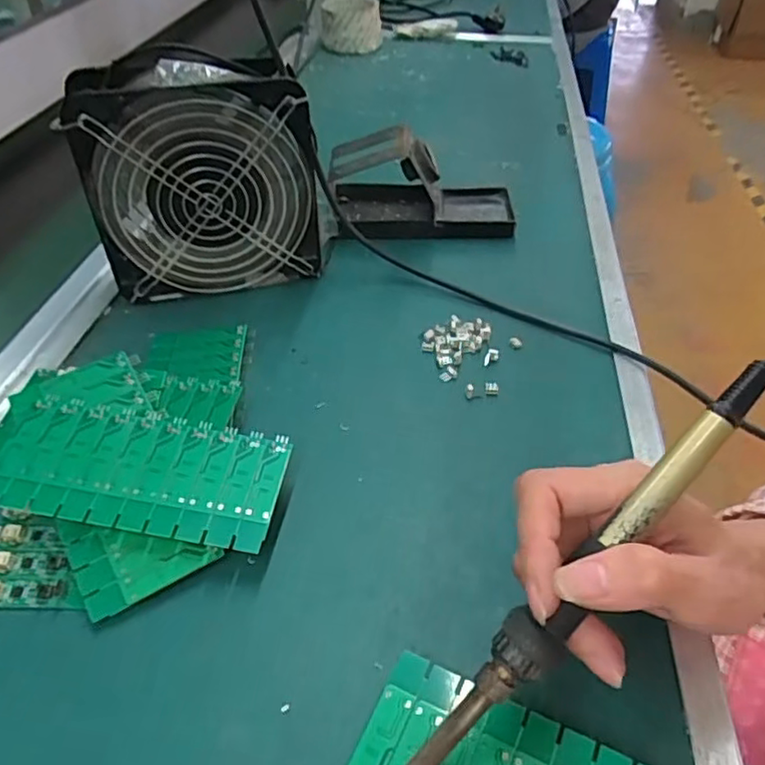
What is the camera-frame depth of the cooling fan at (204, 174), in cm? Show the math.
Edges: (54, 127), (311, 127)
Real size parallel to the image plane ≈ 18.3 cm
Size in the image = 311 − 54 = 257 px
Focal length ≈ 630 px
Distance from the camera = focal length × real size ÷ size in the image = 630 × 18.3 ÷ 257 = 44.9 cm
